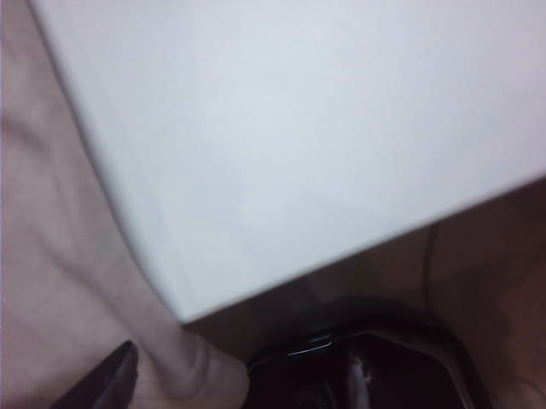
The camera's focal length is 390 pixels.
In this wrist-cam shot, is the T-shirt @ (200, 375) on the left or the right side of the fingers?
left
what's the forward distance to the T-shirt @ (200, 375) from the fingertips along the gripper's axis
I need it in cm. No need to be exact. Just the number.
1
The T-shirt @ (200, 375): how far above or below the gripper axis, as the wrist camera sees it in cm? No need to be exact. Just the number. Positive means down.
2
